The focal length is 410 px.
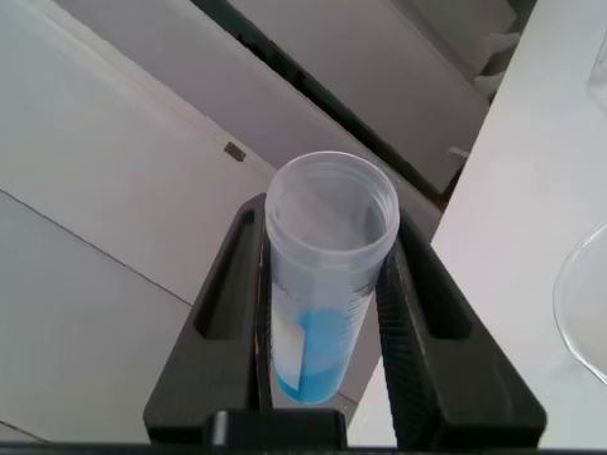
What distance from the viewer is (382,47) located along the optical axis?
1.48 meters

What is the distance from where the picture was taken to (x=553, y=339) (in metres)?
0.26

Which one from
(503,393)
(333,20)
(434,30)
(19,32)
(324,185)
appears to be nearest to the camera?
(503,393)

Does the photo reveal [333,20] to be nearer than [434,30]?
Yes

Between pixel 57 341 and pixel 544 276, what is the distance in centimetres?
94.9

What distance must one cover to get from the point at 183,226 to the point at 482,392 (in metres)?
0.88

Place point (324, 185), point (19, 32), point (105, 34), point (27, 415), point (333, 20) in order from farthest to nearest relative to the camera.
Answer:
point (333, 20) → point (105, 34) → point (27, 415) → point (19, 32) → point (324, 185)

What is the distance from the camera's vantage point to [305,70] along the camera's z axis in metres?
1.40

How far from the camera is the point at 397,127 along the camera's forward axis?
154.9 centimetres

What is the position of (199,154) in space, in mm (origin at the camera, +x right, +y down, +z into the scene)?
(-208, -145, 802)

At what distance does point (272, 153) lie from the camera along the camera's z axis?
1063mm

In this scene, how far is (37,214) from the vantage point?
35.52 inches

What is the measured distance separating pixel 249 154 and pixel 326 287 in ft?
2.45

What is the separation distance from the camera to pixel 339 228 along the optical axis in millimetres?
116

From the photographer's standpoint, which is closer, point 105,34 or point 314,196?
point 314,196

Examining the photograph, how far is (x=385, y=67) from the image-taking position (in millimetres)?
1499

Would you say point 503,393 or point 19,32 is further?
point 19,32

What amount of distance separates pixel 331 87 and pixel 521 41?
3.234 ft

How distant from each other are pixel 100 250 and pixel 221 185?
364 mm

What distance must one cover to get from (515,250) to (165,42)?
0.91 m

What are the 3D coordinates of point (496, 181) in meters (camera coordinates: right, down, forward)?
(0.179, -0.043, 0.391)

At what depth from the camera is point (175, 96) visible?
774mm

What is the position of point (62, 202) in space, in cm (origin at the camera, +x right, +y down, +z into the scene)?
(-54.3, -5.6, 88.7)
